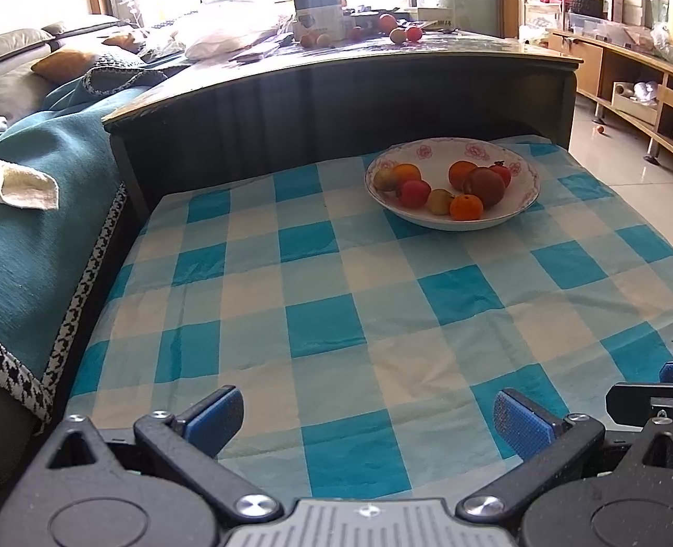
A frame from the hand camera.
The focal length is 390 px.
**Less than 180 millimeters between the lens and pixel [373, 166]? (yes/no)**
no

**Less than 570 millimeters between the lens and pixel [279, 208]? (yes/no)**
yes

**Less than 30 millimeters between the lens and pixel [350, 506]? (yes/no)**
no

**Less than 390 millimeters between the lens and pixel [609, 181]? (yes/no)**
no

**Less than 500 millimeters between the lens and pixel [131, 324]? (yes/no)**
yes

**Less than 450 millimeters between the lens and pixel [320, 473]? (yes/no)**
yes

